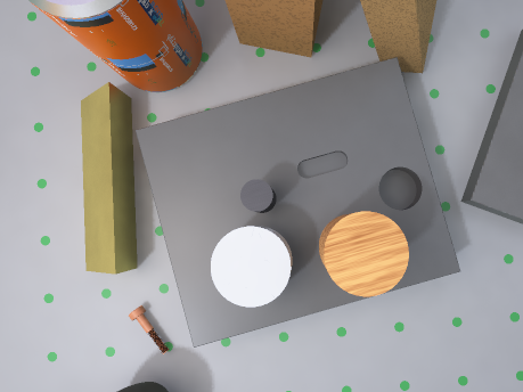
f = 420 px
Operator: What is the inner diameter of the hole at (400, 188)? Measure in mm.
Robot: 28
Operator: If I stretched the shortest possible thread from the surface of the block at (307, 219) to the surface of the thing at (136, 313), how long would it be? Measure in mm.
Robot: 29
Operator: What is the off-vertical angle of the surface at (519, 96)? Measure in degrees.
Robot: 90
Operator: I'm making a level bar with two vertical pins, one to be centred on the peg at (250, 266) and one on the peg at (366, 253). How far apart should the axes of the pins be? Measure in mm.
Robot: 61
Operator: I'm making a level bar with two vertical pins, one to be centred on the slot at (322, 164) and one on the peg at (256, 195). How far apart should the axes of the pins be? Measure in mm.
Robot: 45
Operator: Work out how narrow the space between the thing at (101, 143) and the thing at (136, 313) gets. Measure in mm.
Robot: 27
